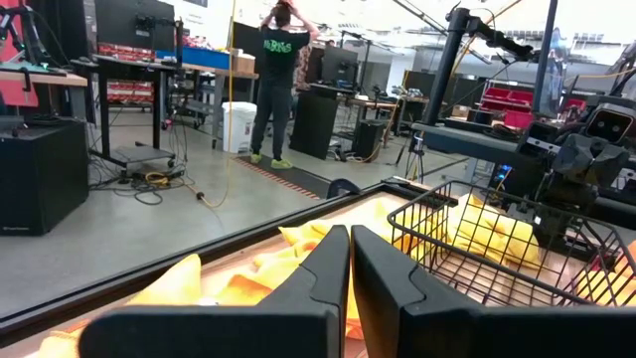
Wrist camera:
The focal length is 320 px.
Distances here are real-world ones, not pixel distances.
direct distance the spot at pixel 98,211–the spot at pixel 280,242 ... 2.24 m
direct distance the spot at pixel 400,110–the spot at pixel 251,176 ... 3.21 m
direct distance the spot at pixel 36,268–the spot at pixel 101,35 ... 2.16 m
